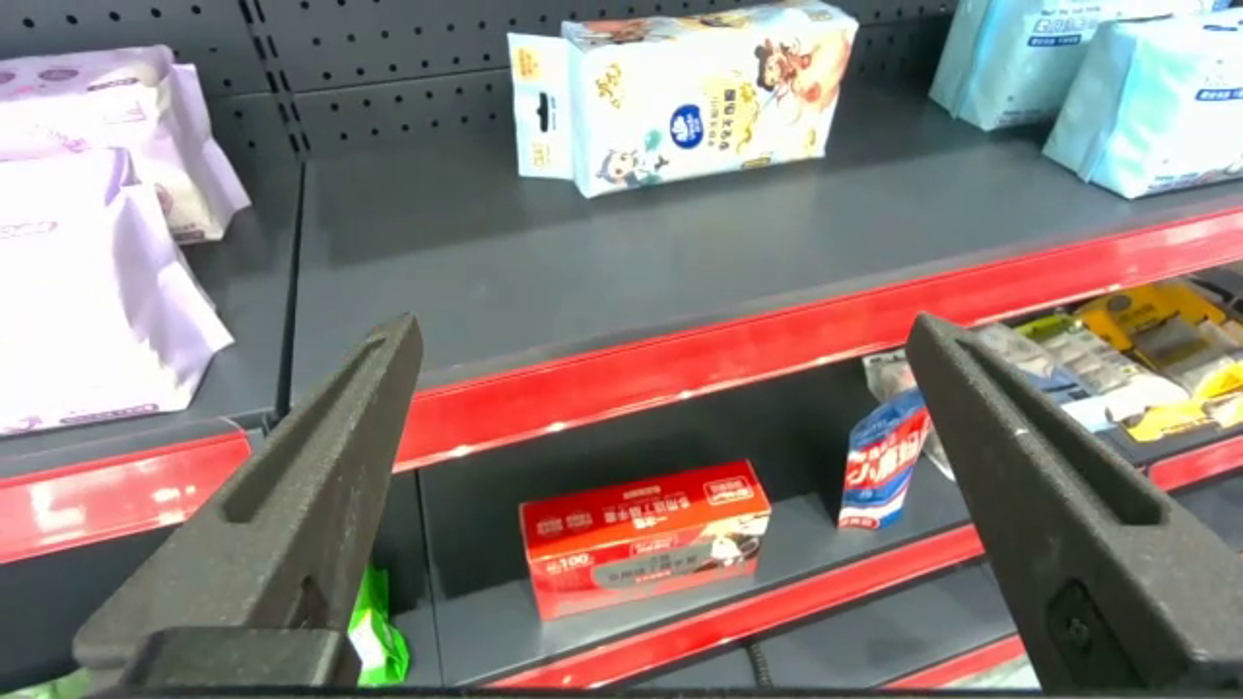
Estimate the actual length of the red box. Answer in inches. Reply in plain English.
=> Roughly 9.4 inches.
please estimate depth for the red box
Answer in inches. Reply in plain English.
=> I'd estimate 23.7 inches.
